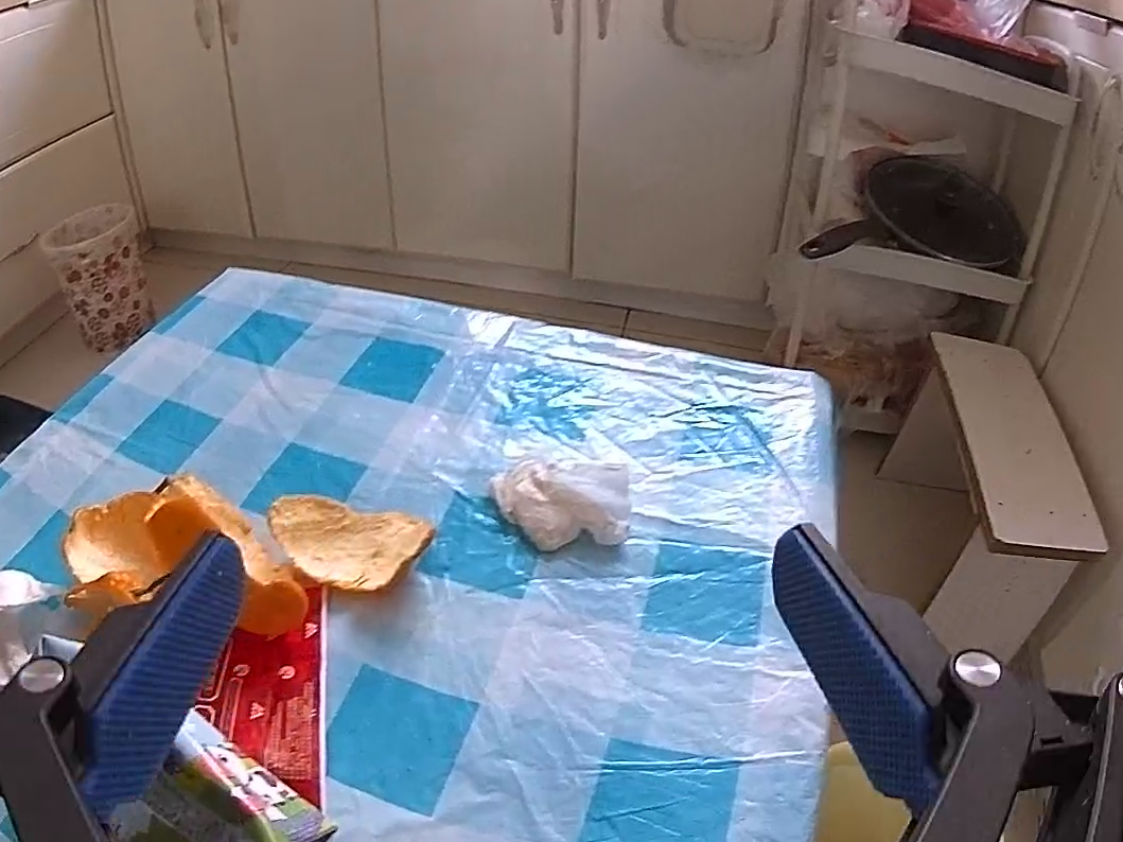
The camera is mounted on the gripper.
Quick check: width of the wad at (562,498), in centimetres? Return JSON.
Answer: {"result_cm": 4}
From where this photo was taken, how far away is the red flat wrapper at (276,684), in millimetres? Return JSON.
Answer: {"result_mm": 242}
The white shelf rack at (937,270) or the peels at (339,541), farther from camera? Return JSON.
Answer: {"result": "white shelf rack"}
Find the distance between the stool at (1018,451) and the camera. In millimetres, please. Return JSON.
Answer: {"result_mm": 561}
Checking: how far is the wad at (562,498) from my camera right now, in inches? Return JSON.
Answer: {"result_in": 13}
